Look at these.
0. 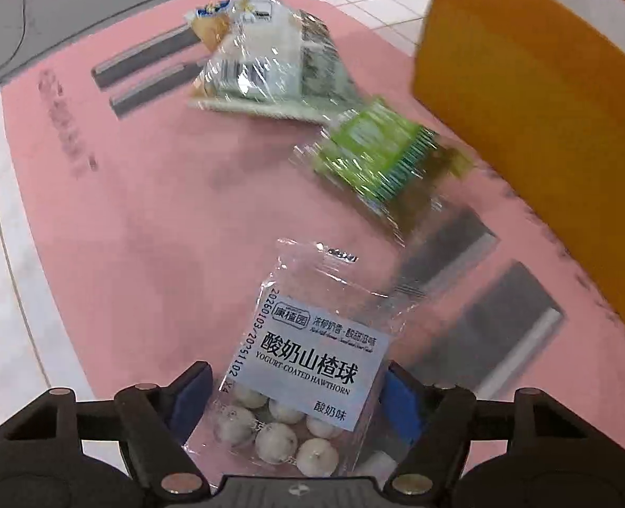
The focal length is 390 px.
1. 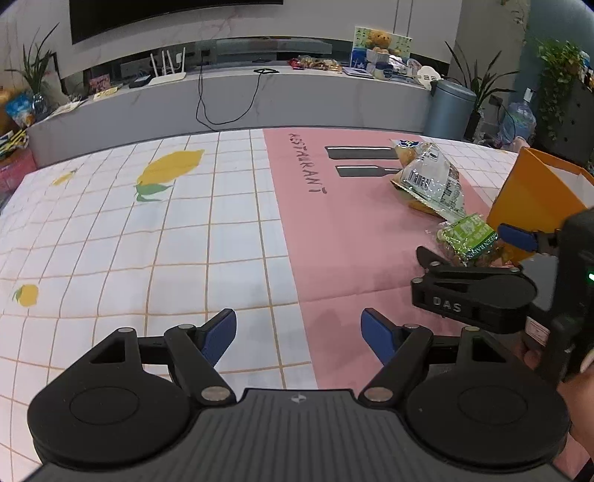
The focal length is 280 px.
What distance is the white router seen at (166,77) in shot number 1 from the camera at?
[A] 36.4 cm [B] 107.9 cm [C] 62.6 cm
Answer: B
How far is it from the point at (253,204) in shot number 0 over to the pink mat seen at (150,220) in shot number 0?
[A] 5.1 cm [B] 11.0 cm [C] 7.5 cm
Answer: A
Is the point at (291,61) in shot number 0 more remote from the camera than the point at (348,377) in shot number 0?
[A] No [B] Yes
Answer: B
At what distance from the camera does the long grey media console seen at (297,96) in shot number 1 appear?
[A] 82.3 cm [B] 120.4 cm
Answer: B
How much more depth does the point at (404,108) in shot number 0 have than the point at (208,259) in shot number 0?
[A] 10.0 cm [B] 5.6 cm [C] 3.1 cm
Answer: B
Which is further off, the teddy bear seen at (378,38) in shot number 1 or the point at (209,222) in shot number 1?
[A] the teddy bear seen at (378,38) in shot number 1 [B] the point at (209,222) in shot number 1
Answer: A
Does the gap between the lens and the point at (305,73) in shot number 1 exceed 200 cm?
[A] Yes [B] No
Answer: B
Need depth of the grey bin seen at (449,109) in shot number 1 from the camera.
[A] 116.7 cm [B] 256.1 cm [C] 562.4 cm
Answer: A
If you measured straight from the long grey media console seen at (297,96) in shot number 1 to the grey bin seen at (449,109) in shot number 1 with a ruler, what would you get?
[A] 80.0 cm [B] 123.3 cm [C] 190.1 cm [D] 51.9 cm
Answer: A
